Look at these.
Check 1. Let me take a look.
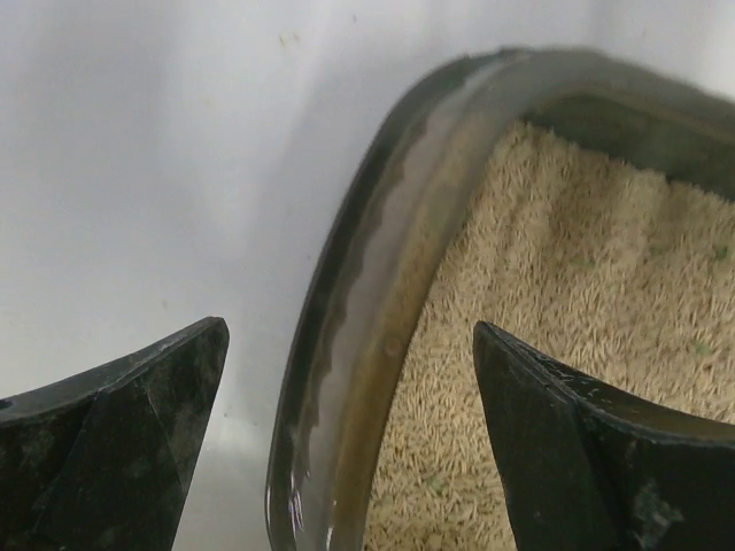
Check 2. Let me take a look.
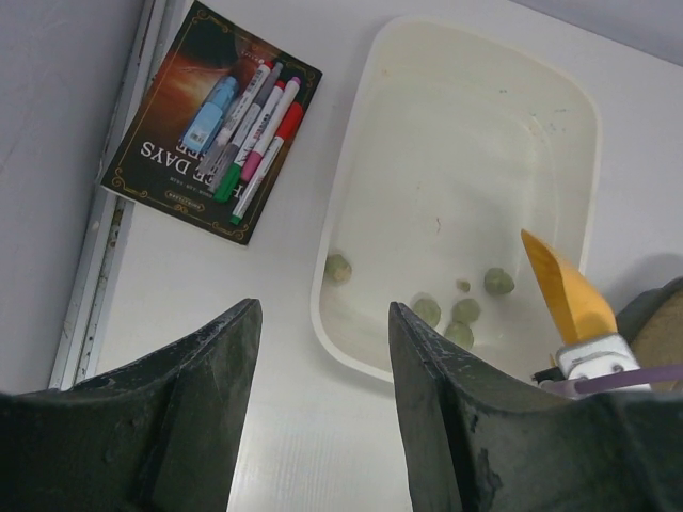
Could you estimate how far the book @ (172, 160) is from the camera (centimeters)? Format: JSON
{"value_cm": 40.7}
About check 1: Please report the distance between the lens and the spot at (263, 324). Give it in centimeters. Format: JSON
{"value_cm": 24.5}
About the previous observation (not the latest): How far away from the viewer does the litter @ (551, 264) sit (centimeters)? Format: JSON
{"value_cm": 23.1}
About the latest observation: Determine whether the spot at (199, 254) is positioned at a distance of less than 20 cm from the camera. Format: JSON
{"value": false}
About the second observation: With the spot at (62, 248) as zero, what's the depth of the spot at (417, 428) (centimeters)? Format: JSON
{"value_cm": -27.4}
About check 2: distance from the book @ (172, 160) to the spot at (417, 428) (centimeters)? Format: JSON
{"value_cm": 38.2}
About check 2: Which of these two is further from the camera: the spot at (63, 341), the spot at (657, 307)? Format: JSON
{"value": "spot at (657, 307)"}
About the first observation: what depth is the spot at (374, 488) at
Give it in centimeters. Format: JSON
{"value_cm": 20.8}
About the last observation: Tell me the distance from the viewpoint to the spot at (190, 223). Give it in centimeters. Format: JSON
{"value_cm": 41.3}
